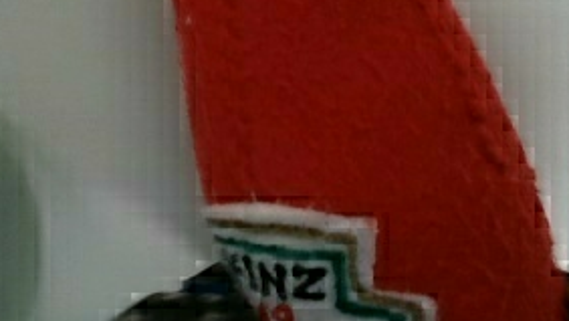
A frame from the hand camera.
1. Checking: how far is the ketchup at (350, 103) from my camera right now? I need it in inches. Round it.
6 inches.
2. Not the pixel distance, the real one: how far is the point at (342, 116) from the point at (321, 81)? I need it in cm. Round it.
1 centimetre.
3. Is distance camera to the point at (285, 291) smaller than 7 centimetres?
No.
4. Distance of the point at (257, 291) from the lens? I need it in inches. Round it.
5 inches.
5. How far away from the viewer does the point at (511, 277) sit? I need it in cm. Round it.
14 centimetres.
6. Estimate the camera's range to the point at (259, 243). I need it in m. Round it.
0.14 metres.
